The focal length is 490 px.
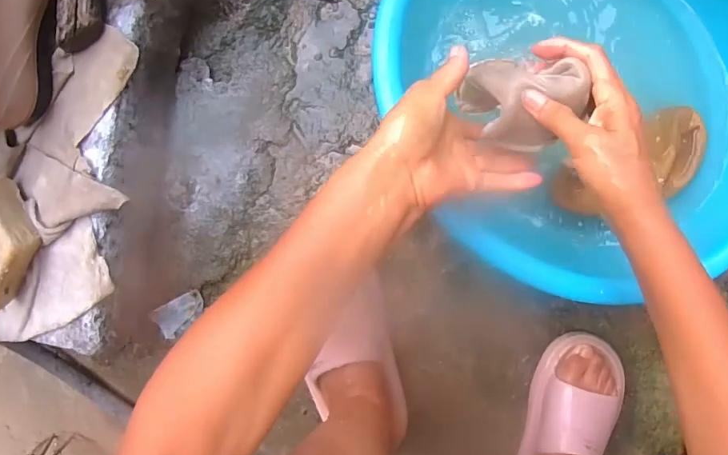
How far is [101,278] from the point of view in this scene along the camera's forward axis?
0.40m

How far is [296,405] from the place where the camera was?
1.771 feet

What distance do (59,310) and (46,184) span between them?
0.12 meters

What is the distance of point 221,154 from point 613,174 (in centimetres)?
38.4

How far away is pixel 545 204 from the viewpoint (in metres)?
0.44

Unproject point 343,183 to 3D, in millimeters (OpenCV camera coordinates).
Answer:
(-12, -25, 281)

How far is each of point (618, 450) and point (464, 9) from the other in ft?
1.82

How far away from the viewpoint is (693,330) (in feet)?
0.81

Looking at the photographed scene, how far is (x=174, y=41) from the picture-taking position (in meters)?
0.46

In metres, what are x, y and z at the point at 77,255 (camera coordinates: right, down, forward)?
(-0.260, 0.012, 0.389)

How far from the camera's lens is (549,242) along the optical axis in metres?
0.42

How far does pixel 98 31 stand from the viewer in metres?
0.37

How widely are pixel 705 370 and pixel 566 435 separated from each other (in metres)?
0.24

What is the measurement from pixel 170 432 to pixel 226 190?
12.83 inches

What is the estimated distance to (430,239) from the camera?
20.83 inches

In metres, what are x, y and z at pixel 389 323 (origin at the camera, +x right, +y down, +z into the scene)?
(0.028, 0.105, 0.532)

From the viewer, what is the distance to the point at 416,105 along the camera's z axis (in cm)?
29.7
